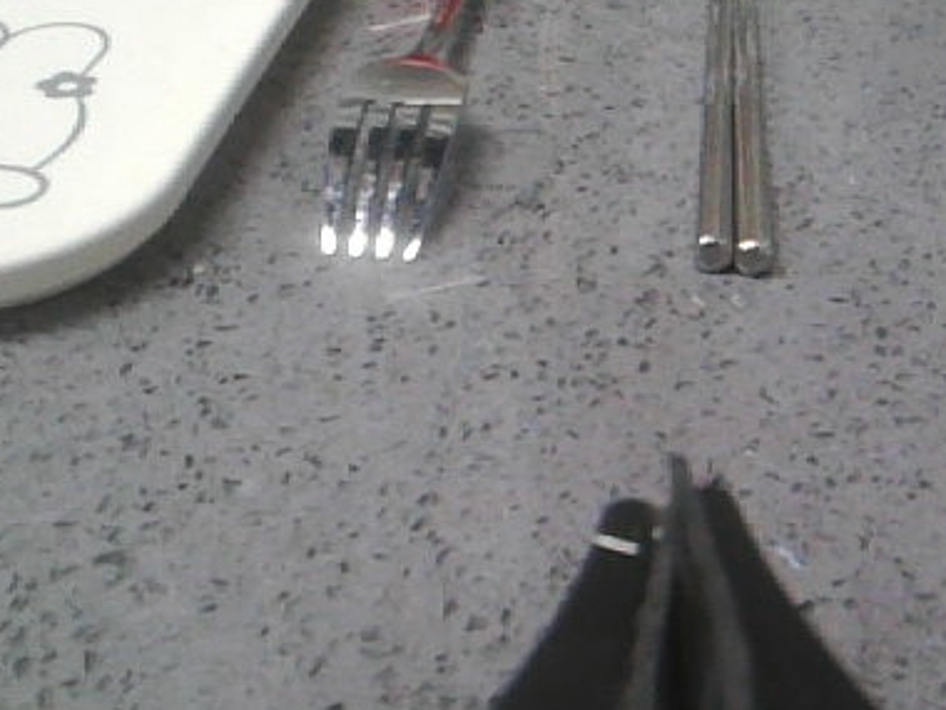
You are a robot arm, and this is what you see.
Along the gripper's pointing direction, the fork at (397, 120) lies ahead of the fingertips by 133 mm.
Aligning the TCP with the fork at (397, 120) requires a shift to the left.
